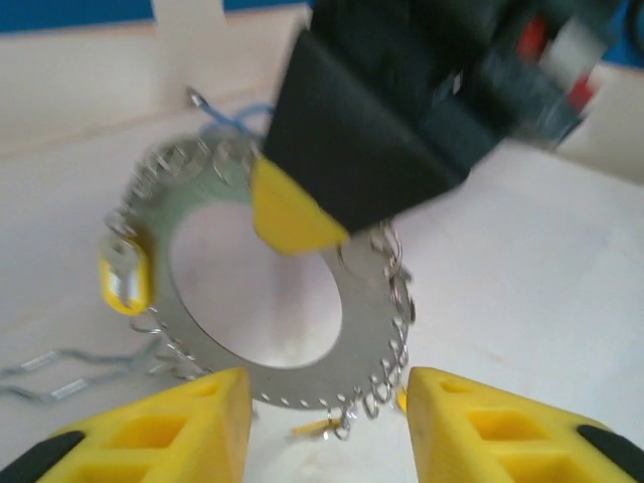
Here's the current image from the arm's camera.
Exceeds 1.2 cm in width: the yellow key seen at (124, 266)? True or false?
True

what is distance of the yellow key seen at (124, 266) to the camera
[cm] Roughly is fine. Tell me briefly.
Depth: 18 cm.

